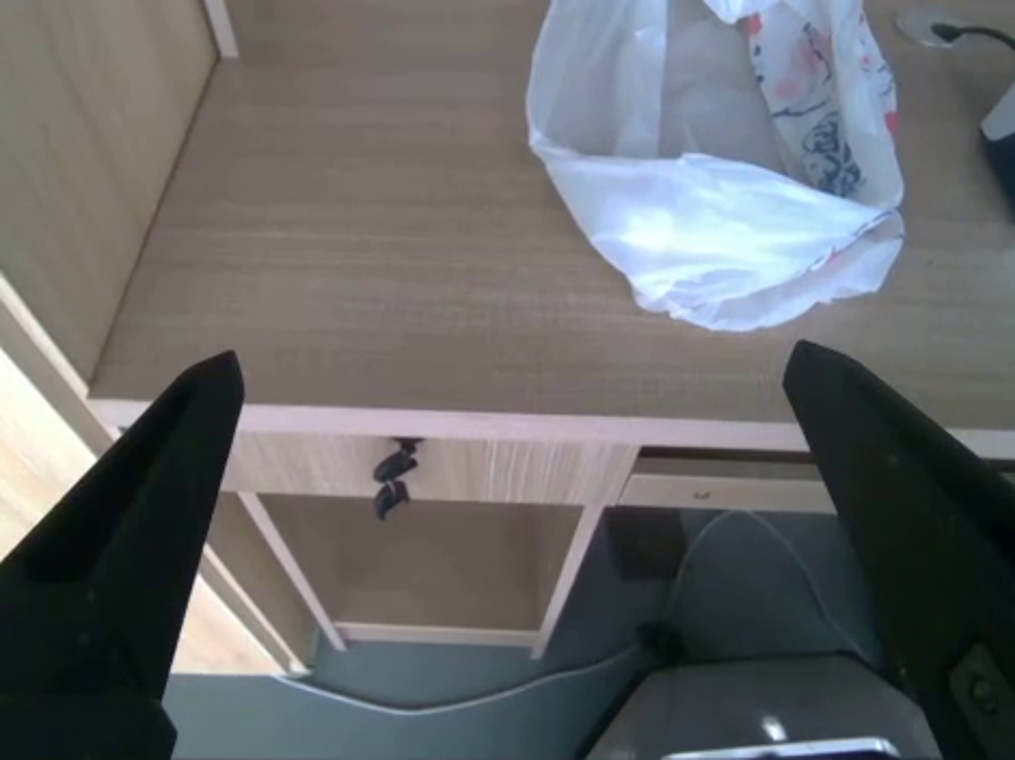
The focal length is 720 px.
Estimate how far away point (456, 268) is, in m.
0.44
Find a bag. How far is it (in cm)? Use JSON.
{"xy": [705, 195], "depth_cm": 36.9}
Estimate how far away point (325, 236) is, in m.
0.46
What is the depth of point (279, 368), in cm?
39.9
